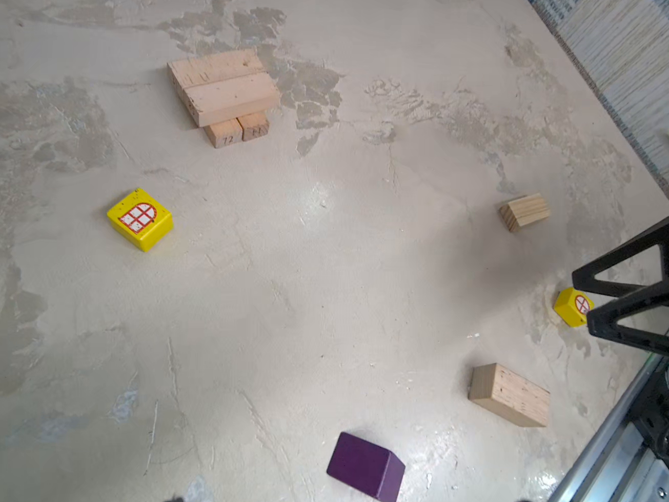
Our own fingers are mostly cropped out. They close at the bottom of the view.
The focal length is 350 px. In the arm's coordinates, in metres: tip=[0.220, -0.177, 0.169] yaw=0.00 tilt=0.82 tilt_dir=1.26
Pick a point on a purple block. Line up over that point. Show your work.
Purple block: pixel (363, 465)
Spot straight below the gripper: (272, 438)
Offset right in the image ~ 0.062 m
Offset up in the image ~ -0.016 m
Image right, in the arm's axes = (cos(yaw), sin(yaw)) = (cos(0.00), sin(0.00)) = (1.000, 0.000)
Image up, in the arm's axes = (-sin(yaw), cos(yaw)) = (0.000, 1.000)
Move = offset right * image right + offset up * image up = 0.062 * (1.000, 0.000) + (-0.016) * (0.000, 1.000) = (0.062, -0.016) m
New position = tip + move = (0.220, -0.177) + (0.062, -0.016) = (0.282, -0.193) m
Length of the move = sqrt(0.062**2 + (-0.016)**2) = 0.064 m
Lined up before moving (within 0.02 m)? 0.064 >= 0.02, so no
